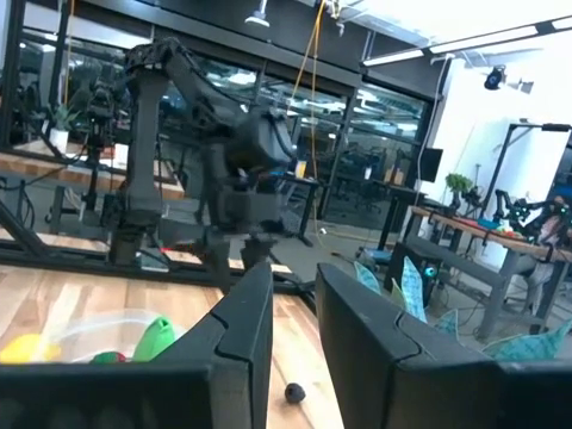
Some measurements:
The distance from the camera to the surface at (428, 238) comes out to 3.76 m.
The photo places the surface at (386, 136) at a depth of 5.07 m.
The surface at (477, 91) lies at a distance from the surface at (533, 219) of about 2.16 m.
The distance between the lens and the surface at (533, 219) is 3.15 m.
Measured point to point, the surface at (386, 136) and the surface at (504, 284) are 2.65 m apart.
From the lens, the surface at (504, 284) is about 2.93 m away.
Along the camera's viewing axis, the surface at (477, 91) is 4.67 m out.
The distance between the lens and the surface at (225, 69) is 4.46 m.
